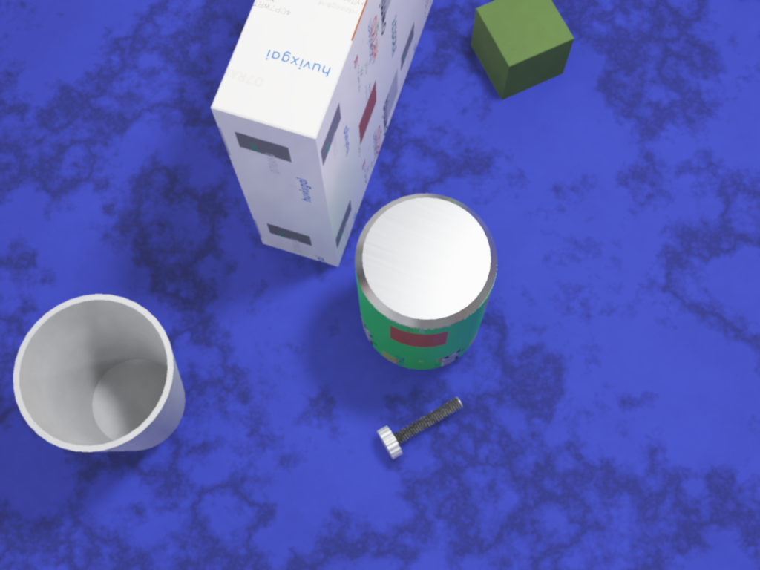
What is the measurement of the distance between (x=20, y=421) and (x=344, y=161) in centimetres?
25.7

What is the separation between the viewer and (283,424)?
0.609 metres

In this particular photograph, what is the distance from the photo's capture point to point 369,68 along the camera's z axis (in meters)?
0.534

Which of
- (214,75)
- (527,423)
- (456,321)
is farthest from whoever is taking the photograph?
(214,75)

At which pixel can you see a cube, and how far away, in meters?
(520,43), 0.629 meters

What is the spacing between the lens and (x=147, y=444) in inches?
22.81

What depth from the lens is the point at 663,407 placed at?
0.609 m

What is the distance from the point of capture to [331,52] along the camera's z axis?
1.528 feet

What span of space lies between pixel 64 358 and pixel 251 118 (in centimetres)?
20.0

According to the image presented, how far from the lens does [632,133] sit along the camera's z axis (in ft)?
2.166

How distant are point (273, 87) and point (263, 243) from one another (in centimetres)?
19.1

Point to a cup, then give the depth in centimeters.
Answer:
[99, 377], 61.1 centimeters

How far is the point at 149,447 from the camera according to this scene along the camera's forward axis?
598 mm

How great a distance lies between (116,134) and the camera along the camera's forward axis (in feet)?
2.182

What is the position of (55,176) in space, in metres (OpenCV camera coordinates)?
(-0.211, -0.071, 0.657)

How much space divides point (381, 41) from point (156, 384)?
0.245 metres

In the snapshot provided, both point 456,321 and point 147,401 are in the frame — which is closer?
point 456,321

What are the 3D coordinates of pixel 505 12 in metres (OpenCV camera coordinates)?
(0.079, -0.171, 0.635)

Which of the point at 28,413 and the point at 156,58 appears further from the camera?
the point at 156,58
